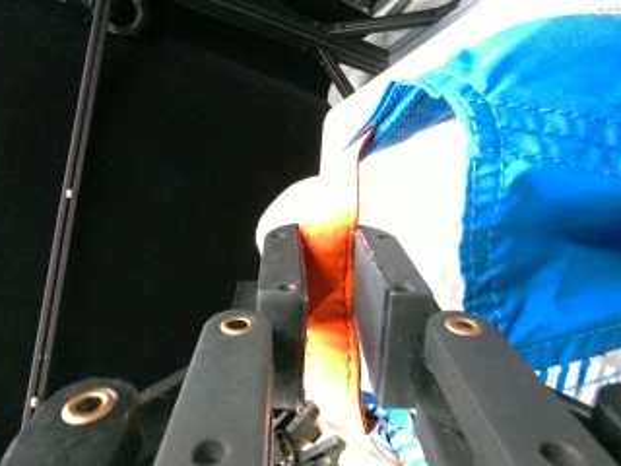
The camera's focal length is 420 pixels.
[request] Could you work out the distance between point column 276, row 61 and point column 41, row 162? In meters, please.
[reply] 0.787 meters
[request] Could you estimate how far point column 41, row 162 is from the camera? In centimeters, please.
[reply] 101.0 centimeters
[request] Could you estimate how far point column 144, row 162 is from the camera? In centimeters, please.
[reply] 114.7 centimeters
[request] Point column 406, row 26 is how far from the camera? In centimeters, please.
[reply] 146.1 centimeters
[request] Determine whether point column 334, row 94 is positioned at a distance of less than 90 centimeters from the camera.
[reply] No
